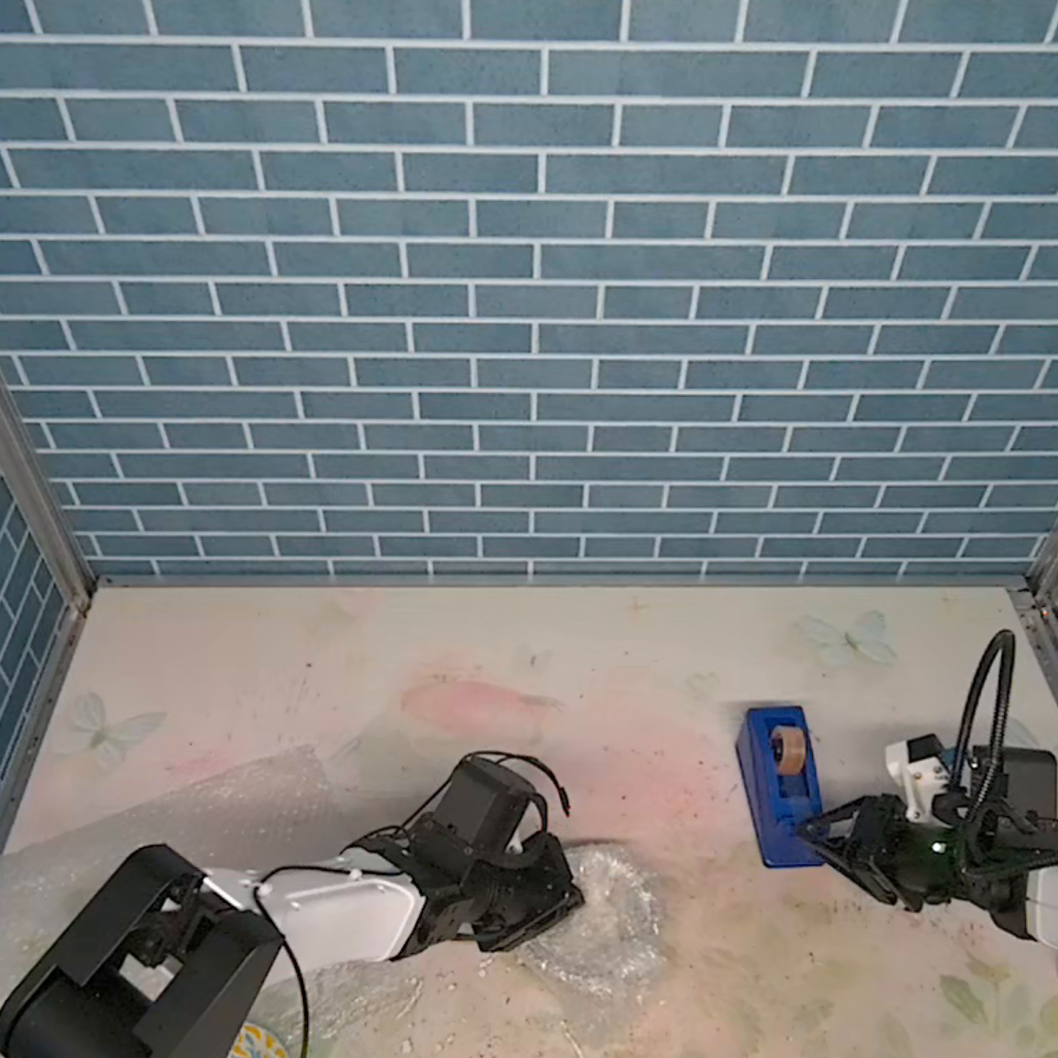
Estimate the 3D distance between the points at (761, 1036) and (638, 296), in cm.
69.4
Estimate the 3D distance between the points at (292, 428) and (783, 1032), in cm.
78.1
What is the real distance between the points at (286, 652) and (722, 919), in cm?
57.0
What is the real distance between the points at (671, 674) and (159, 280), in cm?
66.2
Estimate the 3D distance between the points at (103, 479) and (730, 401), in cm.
70.6
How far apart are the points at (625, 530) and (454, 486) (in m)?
0.214
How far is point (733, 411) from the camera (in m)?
1.087
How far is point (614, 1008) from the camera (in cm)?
85.1
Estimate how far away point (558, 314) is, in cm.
100.0
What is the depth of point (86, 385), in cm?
106.0
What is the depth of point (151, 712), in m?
1.106
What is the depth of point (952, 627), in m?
1.216
